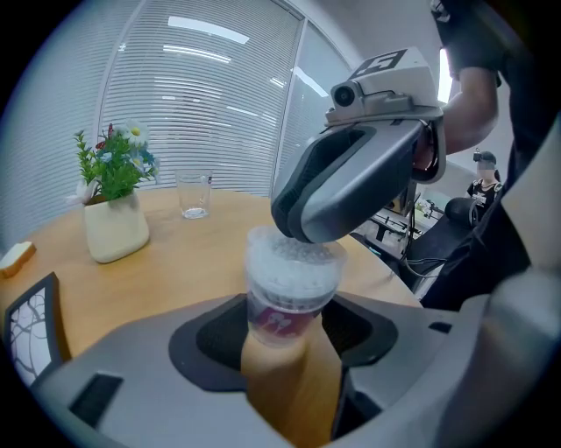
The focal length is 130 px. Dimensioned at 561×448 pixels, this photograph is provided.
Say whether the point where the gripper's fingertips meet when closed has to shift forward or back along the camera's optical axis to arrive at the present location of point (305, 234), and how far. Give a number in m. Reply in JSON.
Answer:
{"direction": "back", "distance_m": 0.052}

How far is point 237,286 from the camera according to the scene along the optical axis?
5.10 inches

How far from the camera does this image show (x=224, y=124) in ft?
1.961

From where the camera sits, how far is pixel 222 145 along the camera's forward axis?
64.6cm

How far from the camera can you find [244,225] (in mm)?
273

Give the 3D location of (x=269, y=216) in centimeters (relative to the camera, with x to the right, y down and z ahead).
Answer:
(-3.3, -2.3, 34.8)

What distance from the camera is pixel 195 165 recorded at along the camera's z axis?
600 mm

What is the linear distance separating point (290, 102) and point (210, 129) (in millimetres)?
634

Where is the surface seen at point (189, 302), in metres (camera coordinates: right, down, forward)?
(-0.087, 0.073, 0.099)

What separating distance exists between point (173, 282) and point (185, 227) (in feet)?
0.458

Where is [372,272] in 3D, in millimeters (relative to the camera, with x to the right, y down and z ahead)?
(145, 77, 182)

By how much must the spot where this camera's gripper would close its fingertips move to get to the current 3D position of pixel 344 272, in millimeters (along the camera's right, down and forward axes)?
(84, 17, 67)

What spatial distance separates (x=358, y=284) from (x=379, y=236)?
1.057 meters

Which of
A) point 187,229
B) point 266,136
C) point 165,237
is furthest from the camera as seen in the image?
point 266,136

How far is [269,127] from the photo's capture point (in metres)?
0.774

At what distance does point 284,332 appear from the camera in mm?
68

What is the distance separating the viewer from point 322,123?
1058 millimetres

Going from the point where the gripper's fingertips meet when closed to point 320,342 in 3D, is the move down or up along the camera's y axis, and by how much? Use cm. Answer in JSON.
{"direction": "down", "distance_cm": 4.5}

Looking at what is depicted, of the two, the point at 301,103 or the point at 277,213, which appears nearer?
the point at 277,213

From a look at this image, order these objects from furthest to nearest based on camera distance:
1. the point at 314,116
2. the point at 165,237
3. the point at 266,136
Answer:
1. the point at 314,116
2. the point at 266,136
3. the point at 165,237

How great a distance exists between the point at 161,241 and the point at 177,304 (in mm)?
128

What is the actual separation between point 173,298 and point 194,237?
11.9 cm

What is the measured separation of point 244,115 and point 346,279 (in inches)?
36.38

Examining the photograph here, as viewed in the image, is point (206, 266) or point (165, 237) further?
point (165, 237)

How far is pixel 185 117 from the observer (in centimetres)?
45.5

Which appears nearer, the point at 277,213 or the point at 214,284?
the point at 277,213

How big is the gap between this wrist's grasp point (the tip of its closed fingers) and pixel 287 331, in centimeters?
4.4
